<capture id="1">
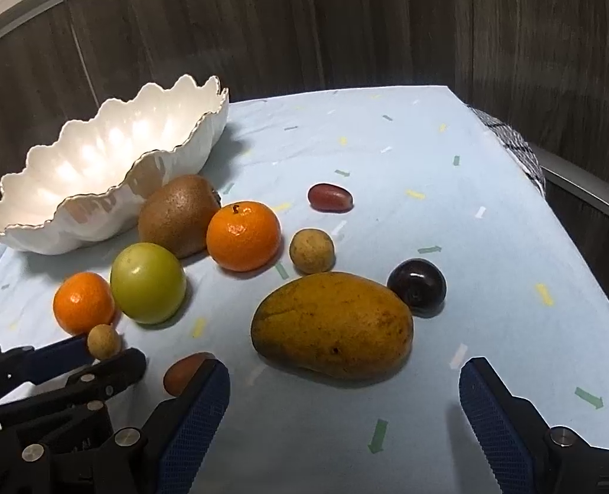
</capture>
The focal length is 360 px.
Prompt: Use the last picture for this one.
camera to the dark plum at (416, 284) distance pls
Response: Around 16.7 centimetres.

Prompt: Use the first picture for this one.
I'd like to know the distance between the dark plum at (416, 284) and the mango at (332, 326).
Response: Around 5.0 centimetres.

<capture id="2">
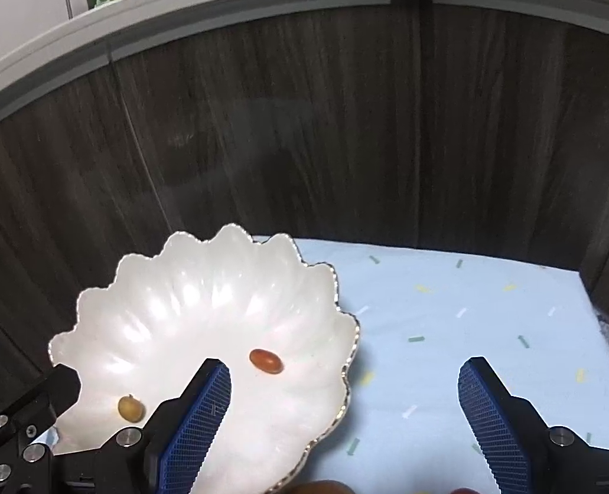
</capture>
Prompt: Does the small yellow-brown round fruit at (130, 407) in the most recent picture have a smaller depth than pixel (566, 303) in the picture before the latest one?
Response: No.

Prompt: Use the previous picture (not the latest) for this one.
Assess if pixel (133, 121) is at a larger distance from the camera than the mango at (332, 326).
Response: Yes.

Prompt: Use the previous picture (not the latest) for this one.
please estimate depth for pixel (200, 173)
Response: Around 34.6 centimetres.

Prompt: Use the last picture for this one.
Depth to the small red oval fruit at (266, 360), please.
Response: Around 30.9 centimetres.

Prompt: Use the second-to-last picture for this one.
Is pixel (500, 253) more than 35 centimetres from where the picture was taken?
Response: No.

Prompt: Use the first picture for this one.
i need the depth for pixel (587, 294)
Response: Around 15.3 centimetres.

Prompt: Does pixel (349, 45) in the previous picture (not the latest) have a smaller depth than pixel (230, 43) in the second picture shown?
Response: No.

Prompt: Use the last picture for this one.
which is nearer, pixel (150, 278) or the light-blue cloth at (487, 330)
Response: The light-blue cloth at (487, 330).

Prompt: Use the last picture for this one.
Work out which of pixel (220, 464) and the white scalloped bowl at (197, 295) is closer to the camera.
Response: Pixel (220, 464).

